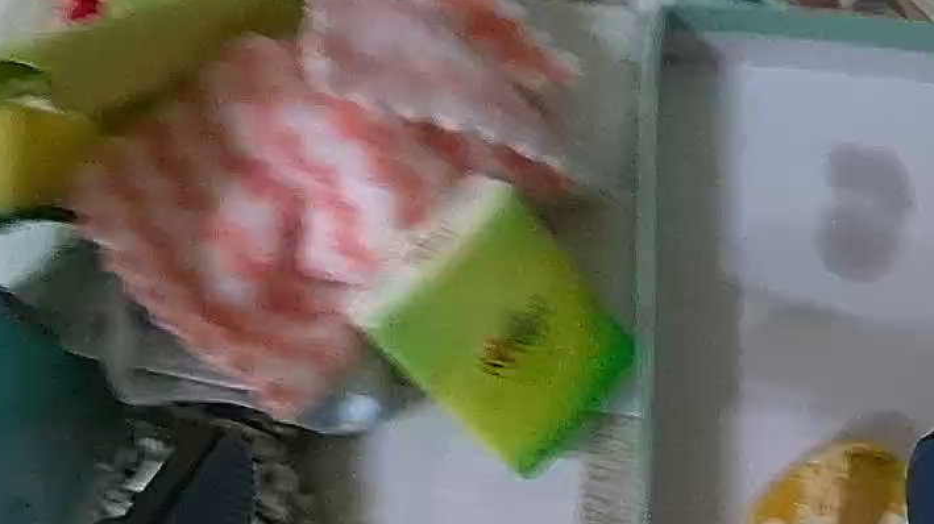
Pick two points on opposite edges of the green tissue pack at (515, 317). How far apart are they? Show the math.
True size ≈ 4.6 cm
Opposite edges: (438, 404), (570, 257)
Size in pixels = √((570 − 438)² + (404 − 257)²) = 198 px
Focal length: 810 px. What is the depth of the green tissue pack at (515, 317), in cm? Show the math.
Depth = focal length × true size ÷ size in pixels = 810 × 4.6 ÷ 198 = 18.8 cm
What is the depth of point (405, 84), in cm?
19.2
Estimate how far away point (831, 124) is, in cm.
24.6
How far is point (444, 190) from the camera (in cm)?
19.5
